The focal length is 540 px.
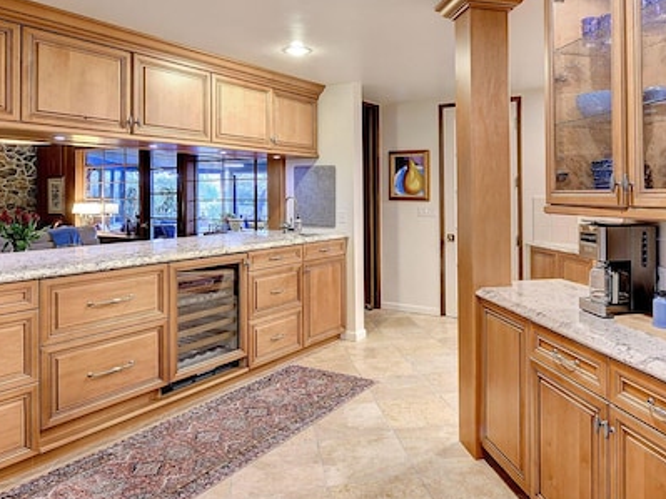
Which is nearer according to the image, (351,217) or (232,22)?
(232,22)

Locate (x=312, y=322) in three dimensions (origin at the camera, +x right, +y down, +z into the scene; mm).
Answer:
(-167, 631, 4576)

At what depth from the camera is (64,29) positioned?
3.07 meters

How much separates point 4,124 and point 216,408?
6.49 ft

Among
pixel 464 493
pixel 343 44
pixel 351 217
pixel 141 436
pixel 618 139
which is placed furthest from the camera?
pixel 351 217

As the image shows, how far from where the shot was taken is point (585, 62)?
81.4 inches

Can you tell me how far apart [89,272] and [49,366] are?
1.65 ft

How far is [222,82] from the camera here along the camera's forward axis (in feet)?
13.4

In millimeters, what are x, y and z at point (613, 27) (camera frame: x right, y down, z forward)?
(951, -750, 1804)

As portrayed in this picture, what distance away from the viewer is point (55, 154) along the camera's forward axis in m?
5.77

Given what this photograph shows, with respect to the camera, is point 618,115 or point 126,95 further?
point 126,95

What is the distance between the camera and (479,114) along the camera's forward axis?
2.58 meters

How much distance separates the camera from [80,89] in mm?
3161

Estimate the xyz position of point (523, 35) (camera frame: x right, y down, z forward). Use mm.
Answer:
(1273, -1423, 3575)

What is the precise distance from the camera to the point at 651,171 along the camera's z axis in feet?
5.53

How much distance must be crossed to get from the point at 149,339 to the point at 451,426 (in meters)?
1.85

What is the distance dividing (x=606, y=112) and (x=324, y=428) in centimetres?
216

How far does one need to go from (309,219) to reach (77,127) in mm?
2387

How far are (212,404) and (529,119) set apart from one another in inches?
160

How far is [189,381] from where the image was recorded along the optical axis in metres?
3.60

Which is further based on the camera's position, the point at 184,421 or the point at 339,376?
the point at 339,376

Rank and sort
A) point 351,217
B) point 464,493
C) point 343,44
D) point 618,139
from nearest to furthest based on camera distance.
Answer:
point 618,139 < point 464,493 < point 343,44 < point 351,217

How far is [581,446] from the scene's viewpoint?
5.57ft
